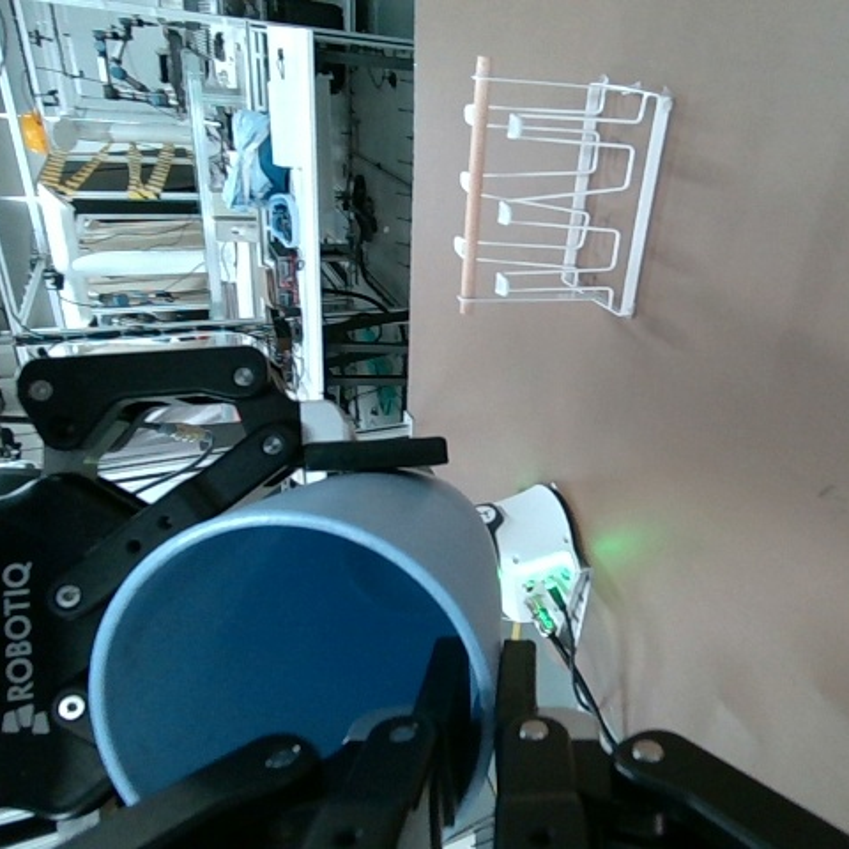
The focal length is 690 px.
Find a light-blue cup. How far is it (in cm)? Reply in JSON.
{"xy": [296, 611], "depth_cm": 20.0}
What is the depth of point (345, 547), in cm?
22.0
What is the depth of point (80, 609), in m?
0.18
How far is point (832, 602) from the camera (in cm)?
59.1
